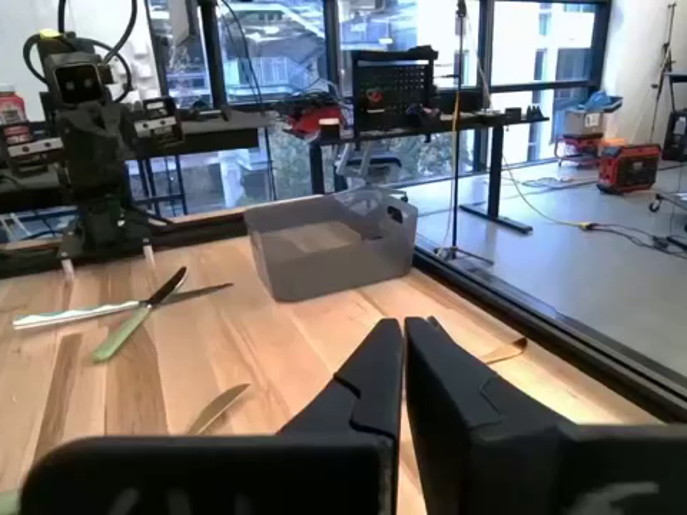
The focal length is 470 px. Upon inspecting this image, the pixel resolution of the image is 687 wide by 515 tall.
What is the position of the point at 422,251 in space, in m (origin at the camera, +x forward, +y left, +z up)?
(0.604, -0.104, 0.008)

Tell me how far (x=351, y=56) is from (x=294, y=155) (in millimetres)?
1168

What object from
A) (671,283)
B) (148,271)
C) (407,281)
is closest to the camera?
(407,281)

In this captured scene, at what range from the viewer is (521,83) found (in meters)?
4.592

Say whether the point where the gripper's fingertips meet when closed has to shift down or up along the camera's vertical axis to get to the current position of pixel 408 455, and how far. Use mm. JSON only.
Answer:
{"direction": "down", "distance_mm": 115}

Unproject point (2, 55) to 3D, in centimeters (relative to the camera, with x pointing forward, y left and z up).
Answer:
(247.1, 179.1, 106.2)

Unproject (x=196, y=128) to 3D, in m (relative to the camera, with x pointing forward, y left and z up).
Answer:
(1.060, 0.331, 0.293)

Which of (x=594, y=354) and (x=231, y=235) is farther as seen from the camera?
(x=231, y=235)

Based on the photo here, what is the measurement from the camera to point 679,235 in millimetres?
2949

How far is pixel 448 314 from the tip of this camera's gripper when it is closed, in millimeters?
392

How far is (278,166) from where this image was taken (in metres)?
3.436

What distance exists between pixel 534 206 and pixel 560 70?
1.902m

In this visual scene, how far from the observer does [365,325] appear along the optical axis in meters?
0.475

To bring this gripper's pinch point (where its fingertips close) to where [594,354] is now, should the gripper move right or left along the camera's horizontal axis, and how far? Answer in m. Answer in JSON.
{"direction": "right", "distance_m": 0.196}

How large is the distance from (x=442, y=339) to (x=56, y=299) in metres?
0.608

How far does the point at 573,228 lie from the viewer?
10.669 ft

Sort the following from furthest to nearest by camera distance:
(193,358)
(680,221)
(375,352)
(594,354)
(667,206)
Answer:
(667,206) → (680,221) → (193,358) → (594,354) → (375,352)

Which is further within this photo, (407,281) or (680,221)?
(680,221)

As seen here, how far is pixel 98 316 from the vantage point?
526mm

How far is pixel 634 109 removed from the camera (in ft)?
15.637

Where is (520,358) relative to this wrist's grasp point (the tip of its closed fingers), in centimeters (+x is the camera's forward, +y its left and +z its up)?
(29.7, -14.2, -7.1)

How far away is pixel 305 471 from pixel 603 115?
5653 millimetres

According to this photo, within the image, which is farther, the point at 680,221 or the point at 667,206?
the point at 667,206

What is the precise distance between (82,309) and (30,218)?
59.6cm

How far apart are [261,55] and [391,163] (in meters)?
1.276

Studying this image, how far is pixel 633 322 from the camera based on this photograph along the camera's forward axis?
6.765ft

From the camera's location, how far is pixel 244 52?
3265 mm
